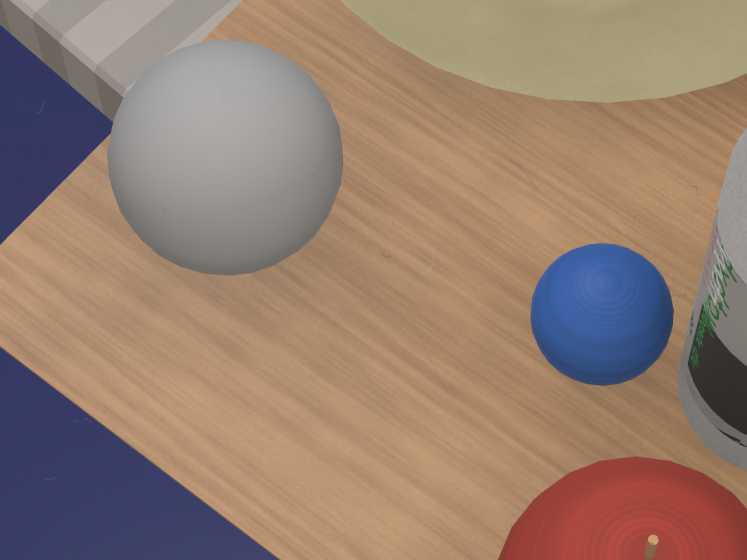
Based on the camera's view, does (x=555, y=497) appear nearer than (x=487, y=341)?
Yes

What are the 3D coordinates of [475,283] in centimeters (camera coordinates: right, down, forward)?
(3.0, 0.1, 63.3)

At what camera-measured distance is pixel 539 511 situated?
1.777ft

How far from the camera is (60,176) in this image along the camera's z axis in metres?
1.581

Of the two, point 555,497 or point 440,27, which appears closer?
point 555,497

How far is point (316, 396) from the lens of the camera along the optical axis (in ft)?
2.026

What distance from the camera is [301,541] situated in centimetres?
59.7

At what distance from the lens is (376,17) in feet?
2.155

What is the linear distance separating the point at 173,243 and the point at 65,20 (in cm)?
11.7

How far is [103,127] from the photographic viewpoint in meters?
1.600

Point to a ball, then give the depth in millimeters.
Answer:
[225, 157], 582 millimeters

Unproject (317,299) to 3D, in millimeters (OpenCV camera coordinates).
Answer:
(-16, 6, 632)

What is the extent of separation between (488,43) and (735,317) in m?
0.152

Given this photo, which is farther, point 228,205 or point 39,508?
point 39,508

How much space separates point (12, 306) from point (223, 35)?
111mm

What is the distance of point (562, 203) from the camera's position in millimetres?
645

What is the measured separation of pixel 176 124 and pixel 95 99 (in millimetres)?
113

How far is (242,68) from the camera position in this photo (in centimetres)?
59.3
